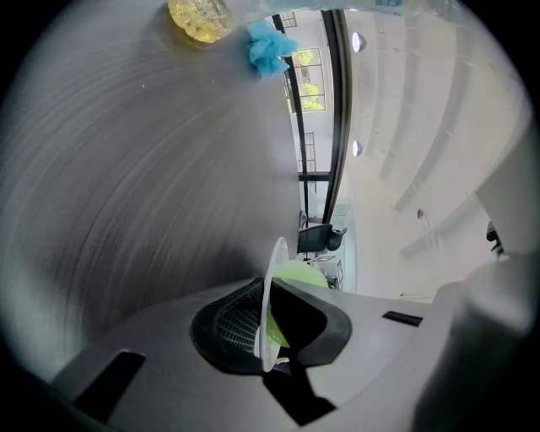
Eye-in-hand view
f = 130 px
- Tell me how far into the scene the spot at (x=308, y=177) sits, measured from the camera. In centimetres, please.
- The depth is 70.6 centimetres.
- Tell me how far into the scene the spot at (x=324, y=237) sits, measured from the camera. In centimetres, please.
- The depth is 95.4 centimetres.
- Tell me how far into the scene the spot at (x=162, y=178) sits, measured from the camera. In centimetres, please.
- The depth is 5.3 centimetres.
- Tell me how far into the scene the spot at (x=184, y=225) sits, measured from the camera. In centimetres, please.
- The depth is 6.9 centimetres.
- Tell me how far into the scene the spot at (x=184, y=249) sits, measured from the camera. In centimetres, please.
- The depth is 6.8 centimetres.
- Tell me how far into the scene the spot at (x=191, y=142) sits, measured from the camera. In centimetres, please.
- The depth is 6.8 centimetres.
